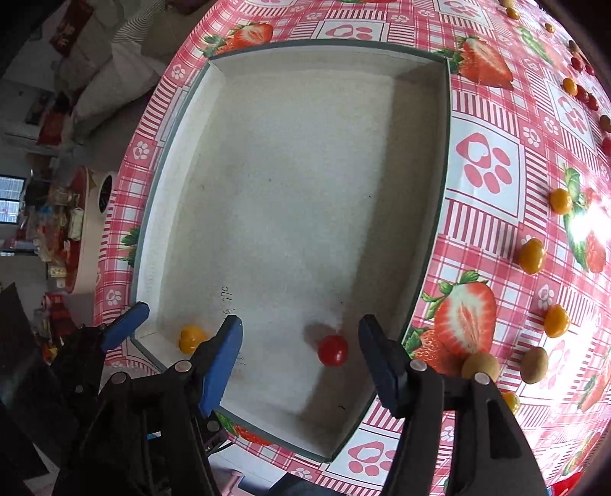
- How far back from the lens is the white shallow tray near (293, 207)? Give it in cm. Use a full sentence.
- In this image, the depth of the white shallow tray near (293, 207) is roughly 15.4 centimeters.
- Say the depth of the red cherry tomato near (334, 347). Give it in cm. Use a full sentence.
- From the lens, the red cherry tomato near (334, 347) is about 13.7 centimeters away.
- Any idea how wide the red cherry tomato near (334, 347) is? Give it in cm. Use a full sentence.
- The width across the red cherry tomato near (334, 347) works out to 1.9 centimeters.
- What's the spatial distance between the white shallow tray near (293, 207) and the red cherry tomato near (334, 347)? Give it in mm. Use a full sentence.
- The distance separating the white shallow tray near (293, 207) and the red cherry tomato near (334, 347) is roughly 94 millimeters.
